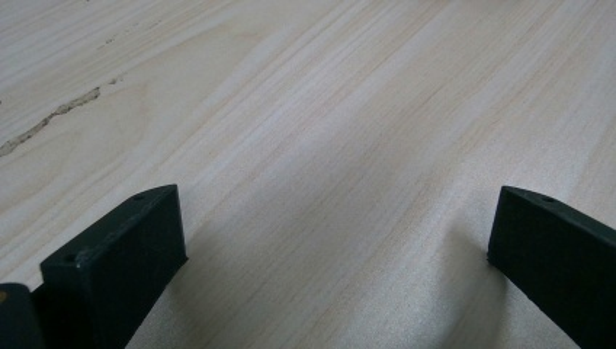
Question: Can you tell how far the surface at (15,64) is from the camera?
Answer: 134 mm

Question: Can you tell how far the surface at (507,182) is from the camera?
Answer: 110 mm

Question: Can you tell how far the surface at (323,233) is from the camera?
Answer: 101 mm

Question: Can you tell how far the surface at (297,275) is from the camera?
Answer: 95 mm

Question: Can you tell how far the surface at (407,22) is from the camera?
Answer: 147 mm

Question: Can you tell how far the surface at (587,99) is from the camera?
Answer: 126 mm

